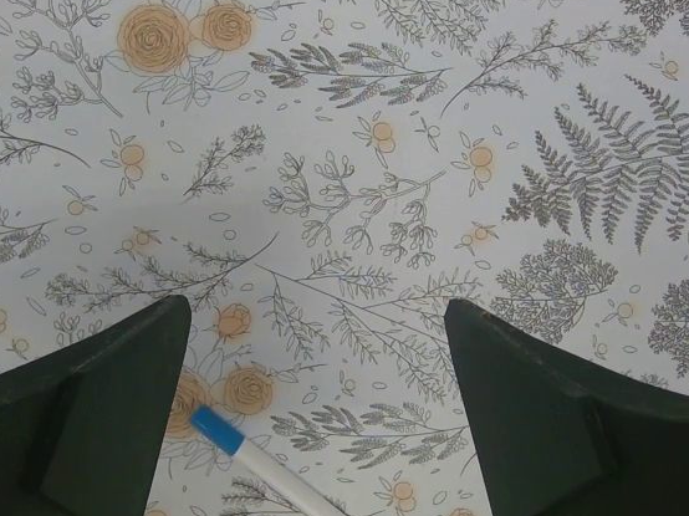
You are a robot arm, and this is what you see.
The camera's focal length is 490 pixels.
**Question:** In the left-right direction, how far is the blue-capped pen from the fingers in millimeters? Count right as positive.
**Answer:** -61

**Question:** What's the approach distance from the fingertips to the blue-capped pen in millimeters?
**Answer:** 15

